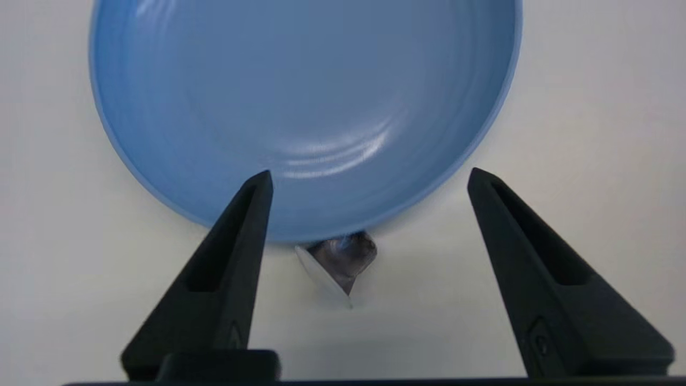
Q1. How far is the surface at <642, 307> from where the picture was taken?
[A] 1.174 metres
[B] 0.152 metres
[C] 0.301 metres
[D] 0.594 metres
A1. [B] 0.152 metres

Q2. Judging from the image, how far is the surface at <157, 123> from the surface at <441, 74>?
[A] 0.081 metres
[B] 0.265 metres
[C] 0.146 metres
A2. [C] 0.146 metres

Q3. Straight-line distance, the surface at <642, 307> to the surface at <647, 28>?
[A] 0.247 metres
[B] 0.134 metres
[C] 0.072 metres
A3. [B] 0.134 metres

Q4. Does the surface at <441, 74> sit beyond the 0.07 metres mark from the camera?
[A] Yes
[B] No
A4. [A] Yes

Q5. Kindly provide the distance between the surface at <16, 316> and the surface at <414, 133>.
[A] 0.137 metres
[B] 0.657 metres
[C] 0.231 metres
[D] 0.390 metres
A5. [C] 0.231 metres

